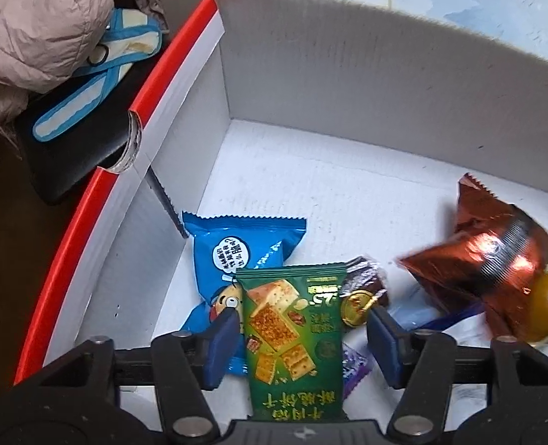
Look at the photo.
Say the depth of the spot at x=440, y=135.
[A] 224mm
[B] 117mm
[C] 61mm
[A]
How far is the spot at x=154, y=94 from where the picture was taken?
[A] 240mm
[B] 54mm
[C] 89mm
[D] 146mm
[D]
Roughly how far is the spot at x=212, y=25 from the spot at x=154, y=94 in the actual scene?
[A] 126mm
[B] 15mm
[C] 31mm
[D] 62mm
[D]
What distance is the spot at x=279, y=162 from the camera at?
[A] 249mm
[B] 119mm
[A]
